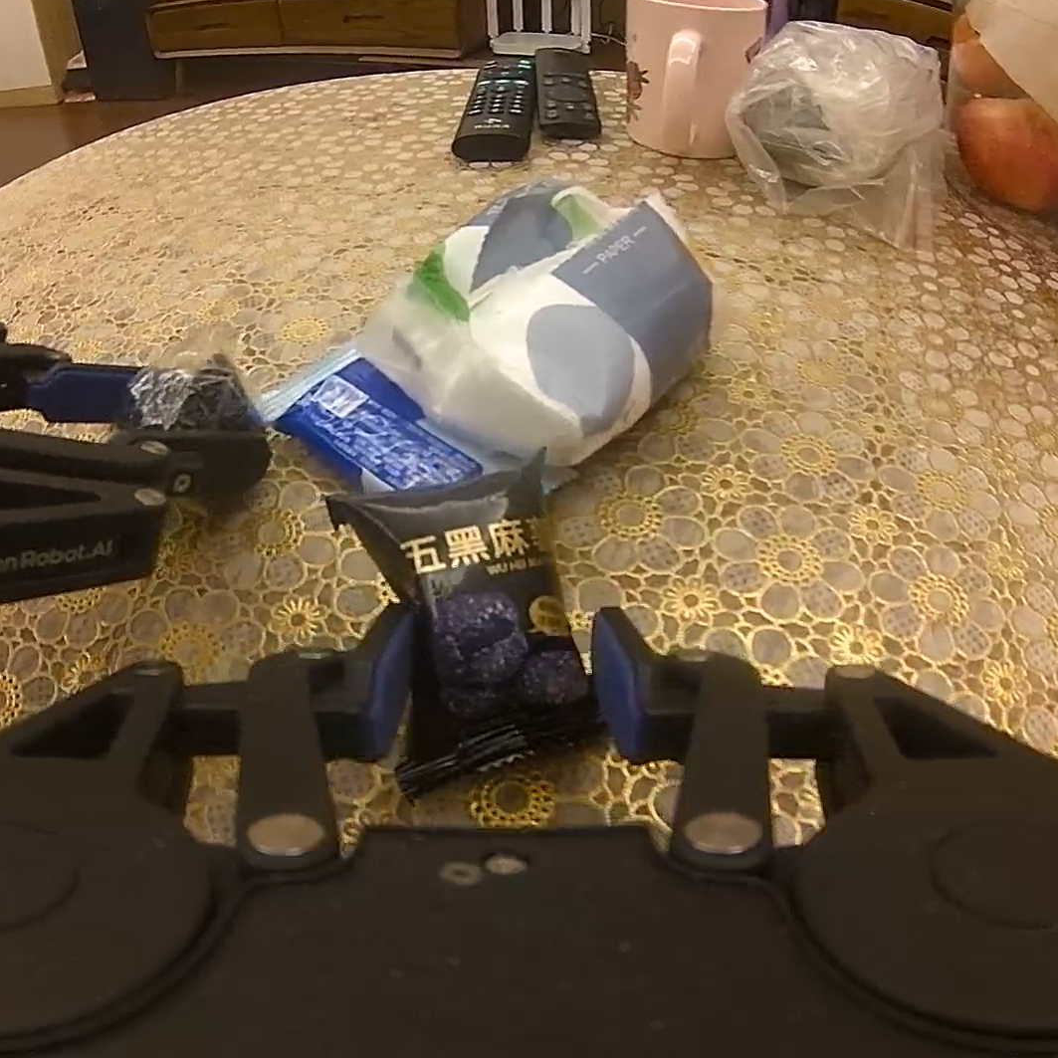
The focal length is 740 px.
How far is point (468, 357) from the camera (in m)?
0.195
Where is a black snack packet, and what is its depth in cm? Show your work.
Position in the image: (466, 551)
Endpoints: (435, 488), (496, 764)
Apparent span = sqrt((496 - 435)^2 + (764 - 488)^2) = 283 px
Actual span ≈ 5.6 cm
Depth = focal length * actual span / apparent span = 740 * 5.6 / 283 = 14.6 cm
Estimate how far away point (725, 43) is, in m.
0.340
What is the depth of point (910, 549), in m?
0.200
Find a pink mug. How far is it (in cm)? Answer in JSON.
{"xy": [693, 40], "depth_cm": 32.7}
